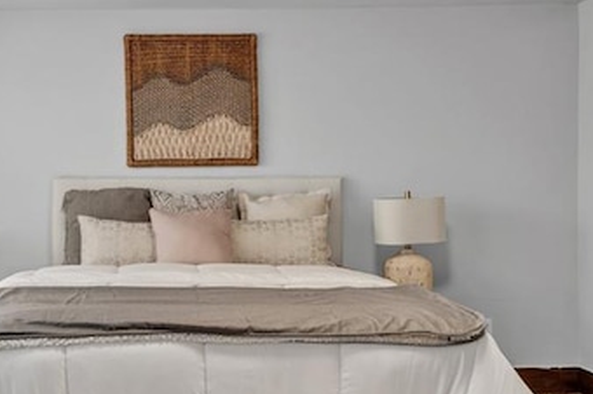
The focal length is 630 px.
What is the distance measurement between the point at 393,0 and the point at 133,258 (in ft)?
7.20

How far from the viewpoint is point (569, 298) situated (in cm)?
423

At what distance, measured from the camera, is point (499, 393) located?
71.9 inches

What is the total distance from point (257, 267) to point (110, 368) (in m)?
1.42

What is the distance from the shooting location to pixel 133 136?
12.5 ft

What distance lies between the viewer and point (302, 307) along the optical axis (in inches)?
76.2

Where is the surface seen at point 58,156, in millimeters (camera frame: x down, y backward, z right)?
(-258, -3737, -1478)

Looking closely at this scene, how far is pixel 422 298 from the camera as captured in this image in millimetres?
2180

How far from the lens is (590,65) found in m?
4.15

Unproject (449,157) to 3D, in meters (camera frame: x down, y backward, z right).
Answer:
(-0.24, -4.15, 0.93)

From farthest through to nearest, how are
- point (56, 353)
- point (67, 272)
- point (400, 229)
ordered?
point (400, 229) → point (67, 272) → point (56, 353)

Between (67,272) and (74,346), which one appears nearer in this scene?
(74,346)

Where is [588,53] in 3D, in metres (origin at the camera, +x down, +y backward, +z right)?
(-0.86, -4.17, 1.73)

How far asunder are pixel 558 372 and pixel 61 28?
376cm

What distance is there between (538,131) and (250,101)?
5.93 feet

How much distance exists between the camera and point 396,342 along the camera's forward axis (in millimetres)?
1842

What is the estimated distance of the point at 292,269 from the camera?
3.08m

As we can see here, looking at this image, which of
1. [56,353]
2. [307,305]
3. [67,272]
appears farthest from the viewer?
[67,272]

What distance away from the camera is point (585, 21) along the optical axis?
13.8 feet

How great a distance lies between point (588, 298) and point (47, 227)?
3350 mm

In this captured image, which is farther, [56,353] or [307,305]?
[307,305]

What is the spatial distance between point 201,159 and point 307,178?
2.20ft

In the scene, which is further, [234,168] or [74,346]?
[234,168]
